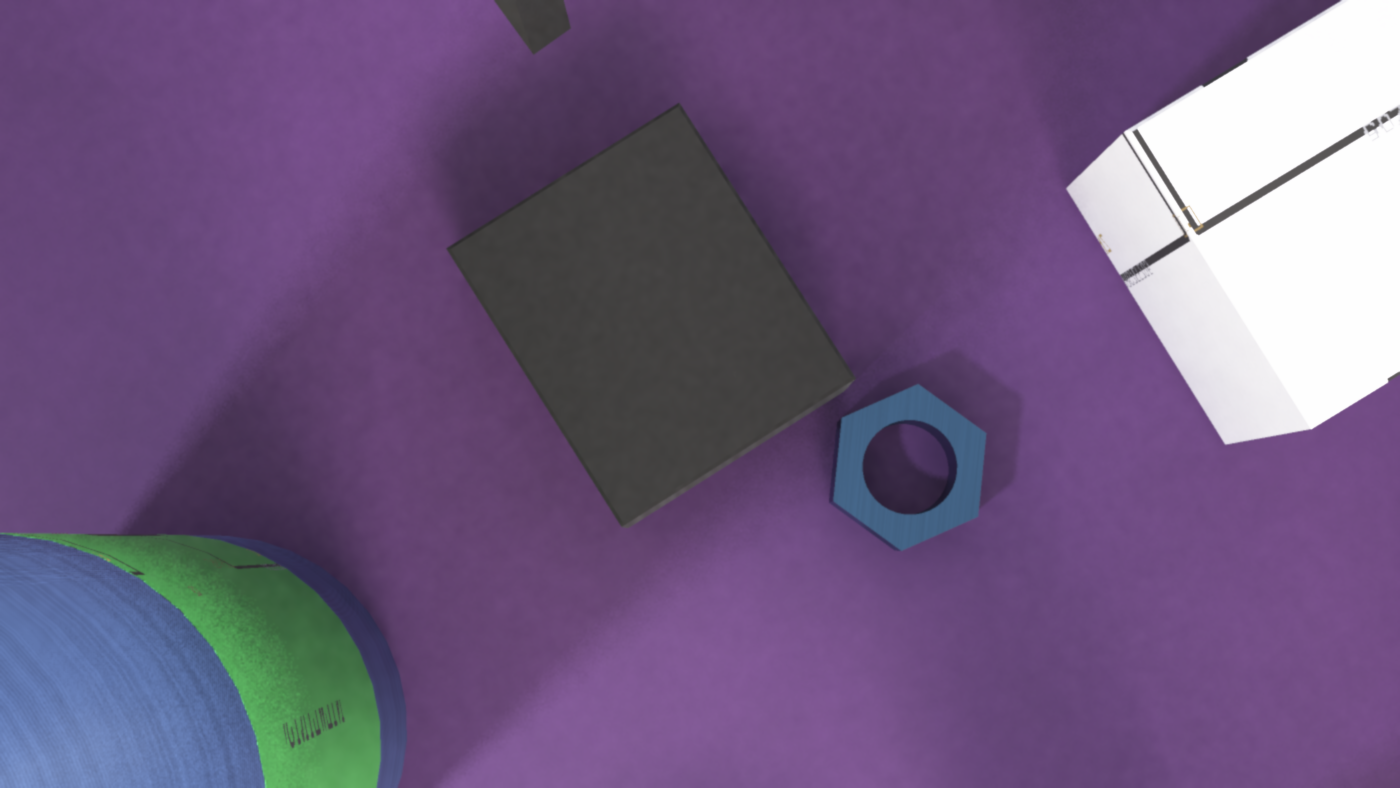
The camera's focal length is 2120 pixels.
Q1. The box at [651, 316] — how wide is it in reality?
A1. 5.8 centimeters.

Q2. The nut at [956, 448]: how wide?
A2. 3.7 centimeters.

